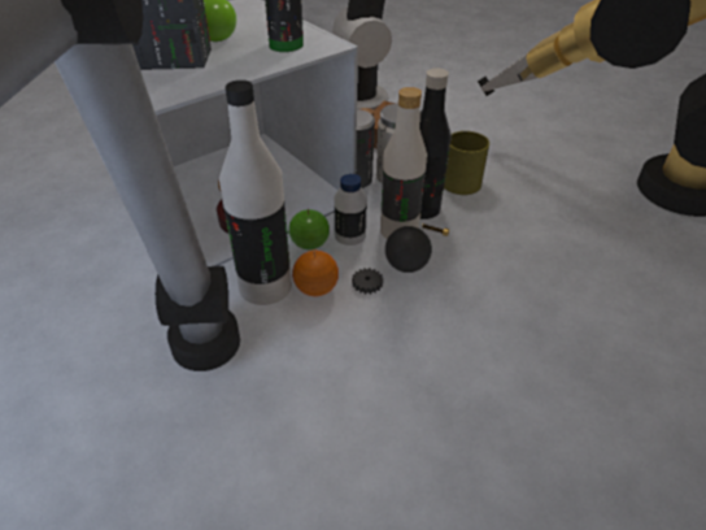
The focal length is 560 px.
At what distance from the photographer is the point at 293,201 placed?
3.077ft

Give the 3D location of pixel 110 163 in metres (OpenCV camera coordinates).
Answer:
(-0.191, -0.080, 0.430)

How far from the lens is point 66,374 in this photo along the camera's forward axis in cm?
67.9

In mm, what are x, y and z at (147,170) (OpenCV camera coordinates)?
(-166, -76, 441)

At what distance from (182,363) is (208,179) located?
412mm

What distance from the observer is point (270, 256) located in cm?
71.6

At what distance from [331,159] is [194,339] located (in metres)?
0.407

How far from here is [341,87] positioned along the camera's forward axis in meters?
0.827

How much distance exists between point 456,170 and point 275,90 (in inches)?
13.70

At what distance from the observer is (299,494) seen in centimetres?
57.7

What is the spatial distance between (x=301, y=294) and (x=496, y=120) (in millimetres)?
611

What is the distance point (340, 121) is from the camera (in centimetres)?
86.7

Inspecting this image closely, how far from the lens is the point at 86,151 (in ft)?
3.495

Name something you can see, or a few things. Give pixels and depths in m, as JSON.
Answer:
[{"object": "ball", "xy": [408, 250], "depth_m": 0.776}, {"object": "bottle", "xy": [435, 140], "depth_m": 0.819}]

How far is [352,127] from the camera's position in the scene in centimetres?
84.9
